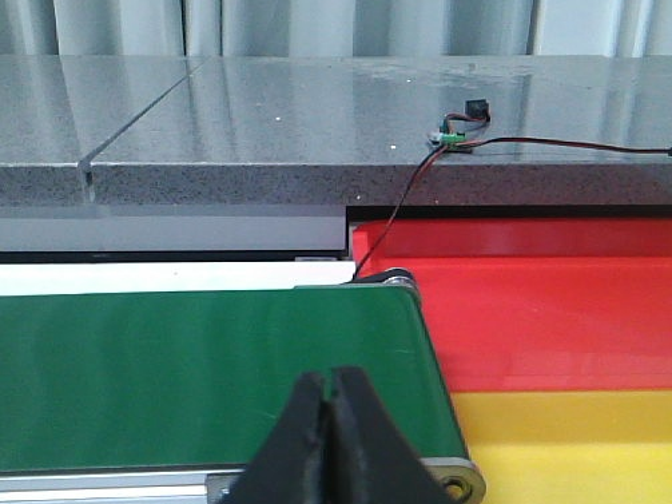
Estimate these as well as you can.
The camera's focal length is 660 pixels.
z offset the spot at pixel (x=529, y=28) from the spot at pixel (x=588, y=266) (cm): 59.5
the spot at pixel (x=529, y=28)–the spot at pixel (x=242, y=209) distance (cm): 82.4
depth at the spot at pixel (x=366, y=55) (cm): 121.8
the spot at pixel (x=311, y=424)-to-spot at pixel (x=183, y=159) depth gap (cm): 47.0
straight-line distance the spot at pixel (x=588, y=266) to the spot at pixel (x=183, y=159) (cm): 36.6
Euclidean distance the spot at pixel (x=366, y=55) to the spot at pixel (x=6, y=203) (cm): 80.9
